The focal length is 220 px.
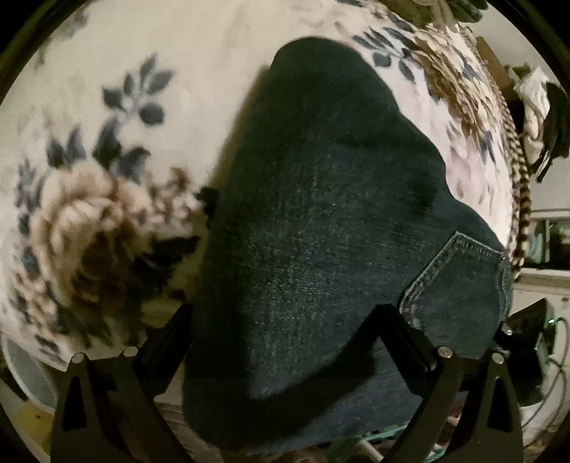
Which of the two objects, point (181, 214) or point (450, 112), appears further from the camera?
point (450, 112)

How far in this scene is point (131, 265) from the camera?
102mm

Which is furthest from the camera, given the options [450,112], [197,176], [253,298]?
[450,112]

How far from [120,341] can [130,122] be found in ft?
0.43

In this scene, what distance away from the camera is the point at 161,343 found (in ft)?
0.24

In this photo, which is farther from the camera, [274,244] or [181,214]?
[181,214]

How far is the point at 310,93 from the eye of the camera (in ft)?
0.30

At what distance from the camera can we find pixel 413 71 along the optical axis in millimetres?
136

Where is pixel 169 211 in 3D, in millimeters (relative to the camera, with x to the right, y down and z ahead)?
(-66, -16, 108)

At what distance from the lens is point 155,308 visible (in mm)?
106

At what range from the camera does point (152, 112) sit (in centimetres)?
9.1

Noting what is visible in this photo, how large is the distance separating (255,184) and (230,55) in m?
0.09

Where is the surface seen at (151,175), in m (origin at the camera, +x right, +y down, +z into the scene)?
(-0.076, -0.035, 0.101)

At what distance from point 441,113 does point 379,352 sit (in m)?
0.21

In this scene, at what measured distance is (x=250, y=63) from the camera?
99 millimetres

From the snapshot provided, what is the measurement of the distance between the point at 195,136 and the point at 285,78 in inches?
2.23

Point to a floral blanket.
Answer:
(150, 71)

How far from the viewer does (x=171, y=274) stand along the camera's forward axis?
110mm
